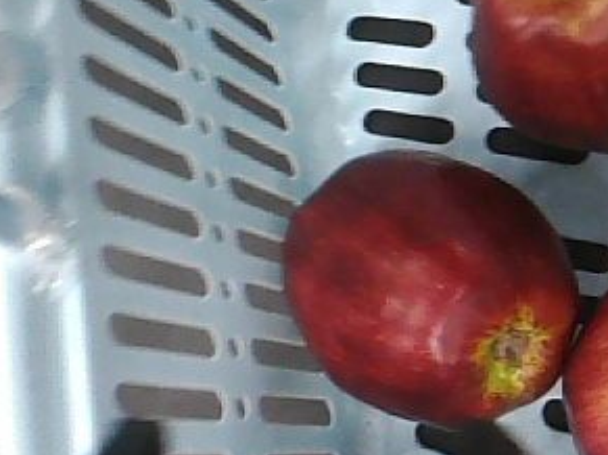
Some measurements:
Between pixel (145, 13) and pixel (479, 445), the one that comes first in depth is pixel (479, 445).
From the viewpoint of this photo, pixel (159, 153) is 10.6in away.
Measured from the camera, pixel (132, 211) is 10.1in away.
